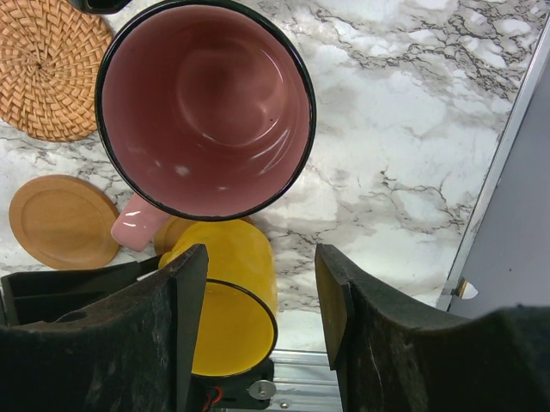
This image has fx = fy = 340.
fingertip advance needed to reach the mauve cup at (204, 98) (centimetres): 12.5
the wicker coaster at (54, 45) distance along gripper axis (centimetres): 15.0
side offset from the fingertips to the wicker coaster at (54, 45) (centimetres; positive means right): -14.1
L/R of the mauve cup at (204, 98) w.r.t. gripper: left
